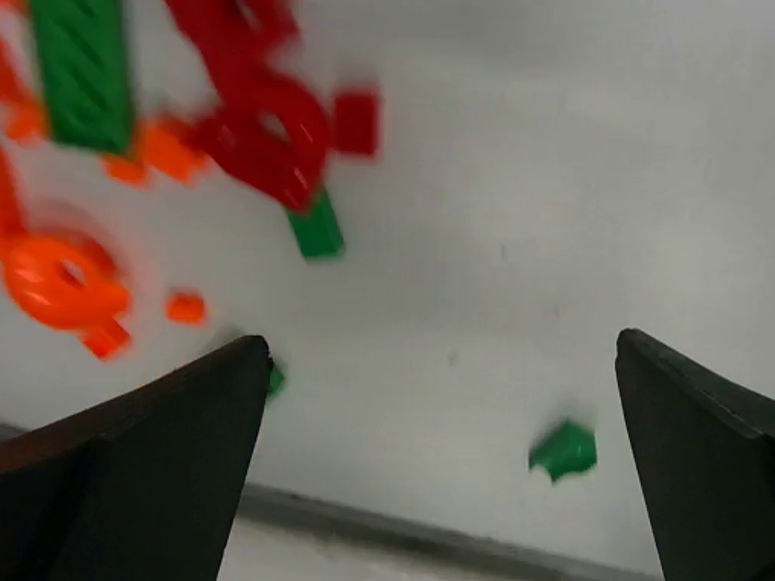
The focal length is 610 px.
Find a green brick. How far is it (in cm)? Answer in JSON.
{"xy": [563, 447], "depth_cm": 29.3}
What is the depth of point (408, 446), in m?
0.308
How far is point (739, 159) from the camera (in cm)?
22.7
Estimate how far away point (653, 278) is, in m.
0.252
